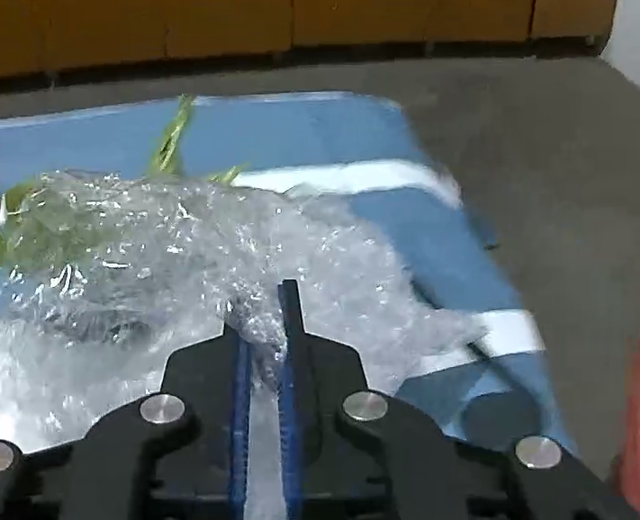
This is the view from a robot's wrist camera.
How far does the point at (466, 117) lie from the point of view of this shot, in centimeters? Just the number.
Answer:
140.8
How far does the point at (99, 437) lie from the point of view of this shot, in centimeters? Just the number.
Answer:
7.4
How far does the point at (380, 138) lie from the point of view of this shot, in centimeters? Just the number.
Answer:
37.8
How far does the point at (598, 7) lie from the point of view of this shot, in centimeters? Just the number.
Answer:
160.0
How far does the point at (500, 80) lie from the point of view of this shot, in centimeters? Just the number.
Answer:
157.3
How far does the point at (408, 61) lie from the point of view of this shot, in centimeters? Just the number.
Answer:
164.6
